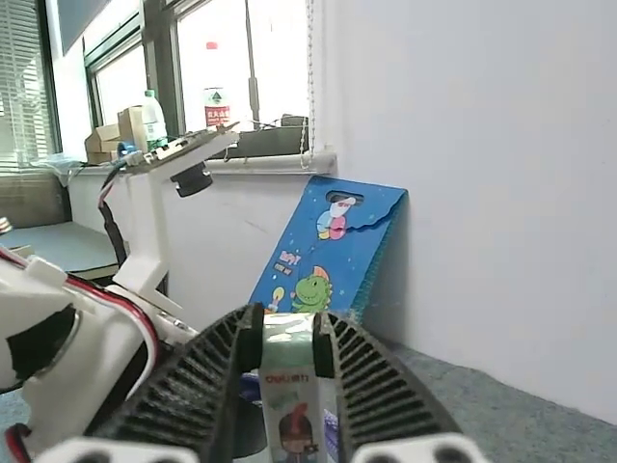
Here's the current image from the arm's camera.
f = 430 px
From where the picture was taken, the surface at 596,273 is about 422 millimeters away.
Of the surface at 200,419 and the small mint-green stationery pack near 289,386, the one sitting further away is the small mint-green stationery pack near 289,386.
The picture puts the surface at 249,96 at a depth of 1026 millimeters.
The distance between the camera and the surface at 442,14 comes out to 511 millimeters.
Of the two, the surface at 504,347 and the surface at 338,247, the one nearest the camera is the surface at 504,347.
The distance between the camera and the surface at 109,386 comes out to 131 millimeters.
